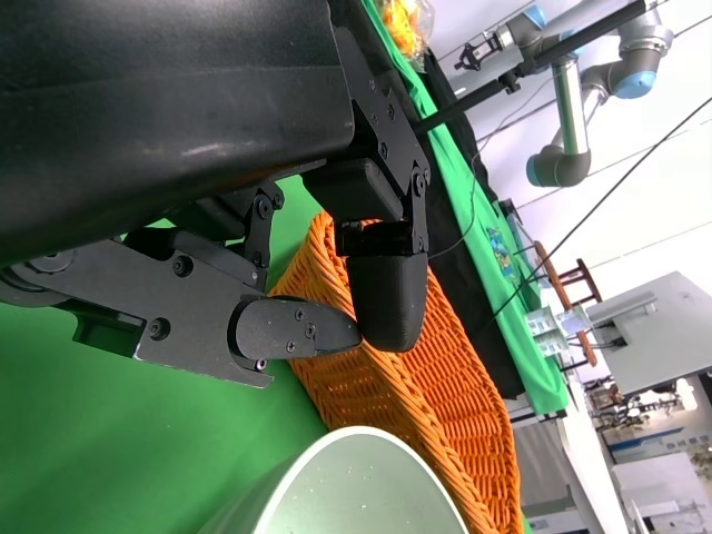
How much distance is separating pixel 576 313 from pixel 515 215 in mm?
694

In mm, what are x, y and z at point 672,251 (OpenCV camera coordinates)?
(1182, -60, 1651)

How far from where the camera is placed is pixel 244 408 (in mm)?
262

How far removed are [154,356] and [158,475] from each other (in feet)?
0.514

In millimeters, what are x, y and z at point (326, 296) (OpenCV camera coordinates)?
(-22, 17, 261)

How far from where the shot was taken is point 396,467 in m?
0.237

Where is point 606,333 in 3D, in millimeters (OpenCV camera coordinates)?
(736, 198, 1311)

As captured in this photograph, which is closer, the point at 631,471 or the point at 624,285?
the point at 624,285

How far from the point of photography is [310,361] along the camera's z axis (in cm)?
30.5

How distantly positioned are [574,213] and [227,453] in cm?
180.6

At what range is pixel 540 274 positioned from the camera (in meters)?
1.194

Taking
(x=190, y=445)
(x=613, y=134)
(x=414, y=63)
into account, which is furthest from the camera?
(x=613, y=134)

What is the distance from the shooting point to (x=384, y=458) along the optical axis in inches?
9.12

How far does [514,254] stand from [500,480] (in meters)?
0.903

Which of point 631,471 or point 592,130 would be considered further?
point 631,471

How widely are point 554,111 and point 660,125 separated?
0.369 meters

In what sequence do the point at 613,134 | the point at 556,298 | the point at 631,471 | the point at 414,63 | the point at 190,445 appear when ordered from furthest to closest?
1. the point at 631,471
2. the point at 613,134
3. the point at 556,298
4. the point at 414,63
5. the point at 190,445

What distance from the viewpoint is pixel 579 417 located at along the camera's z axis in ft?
4.110

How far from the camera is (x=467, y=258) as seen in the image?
89.4cm

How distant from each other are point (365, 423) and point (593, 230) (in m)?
1.688

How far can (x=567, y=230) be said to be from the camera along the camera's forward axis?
1.784 metres

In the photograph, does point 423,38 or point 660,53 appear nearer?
point 423,38

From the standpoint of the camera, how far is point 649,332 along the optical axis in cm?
121.4
